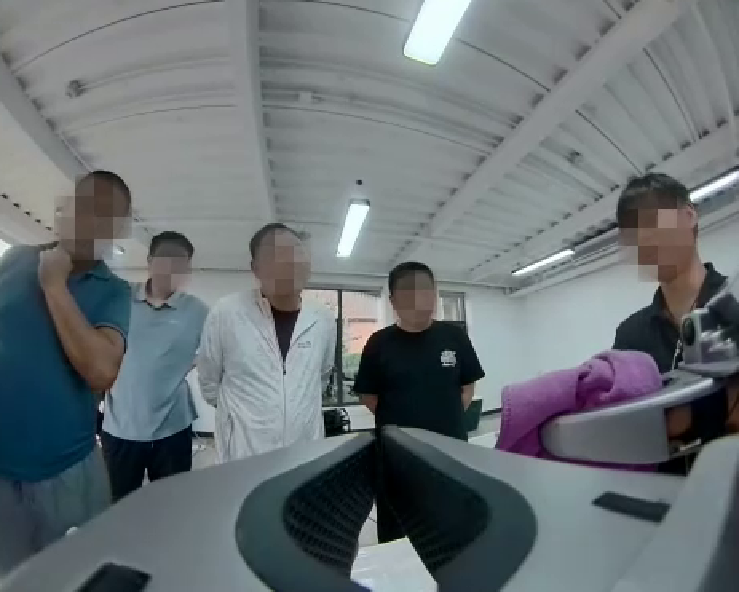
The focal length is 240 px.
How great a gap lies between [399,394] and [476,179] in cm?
196.4

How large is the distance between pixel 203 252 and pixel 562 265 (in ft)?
18.563

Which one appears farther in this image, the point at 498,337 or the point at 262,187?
the point at 498,337

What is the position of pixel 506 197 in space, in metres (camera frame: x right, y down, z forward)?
(1.429, -1.059, 2.249)

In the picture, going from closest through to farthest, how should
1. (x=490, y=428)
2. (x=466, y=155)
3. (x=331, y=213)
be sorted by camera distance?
(x=466, y=155), (x=331, y=213), (x=490, y=428)

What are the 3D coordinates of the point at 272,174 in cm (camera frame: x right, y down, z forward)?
(-84.3, -106.6, 192.0)

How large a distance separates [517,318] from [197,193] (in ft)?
18.057

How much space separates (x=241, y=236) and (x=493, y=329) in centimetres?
451.0

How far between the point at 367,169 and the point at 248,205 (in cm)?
128.9

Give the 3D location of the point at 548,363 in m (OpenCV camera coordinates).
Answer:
(3.363, 1.216, 3.787)

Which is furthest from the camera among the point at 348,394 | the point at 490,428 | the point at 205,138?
the point at 348,394

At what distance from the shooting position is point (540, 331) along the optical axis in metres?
3.994

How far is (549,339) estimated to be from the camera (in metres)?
3.785

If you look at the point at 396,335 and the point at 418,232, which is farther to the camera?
the point at 418,232

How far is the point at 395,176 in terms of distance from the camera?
6.709ft

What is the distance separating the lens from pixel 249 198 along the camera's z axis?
2.200m

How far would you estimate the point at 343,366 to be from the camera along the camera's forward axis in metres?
3.882

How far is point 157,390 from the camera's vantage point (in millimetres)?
781

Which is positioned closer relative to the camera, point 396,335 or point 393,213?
point 396,335

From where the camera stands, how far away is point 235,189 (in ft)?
6.683

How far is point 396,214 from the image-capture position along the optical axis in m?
2.618

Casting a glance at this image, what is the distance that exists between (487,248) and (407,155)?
2131mm

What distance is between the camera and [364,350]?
3.262 ft
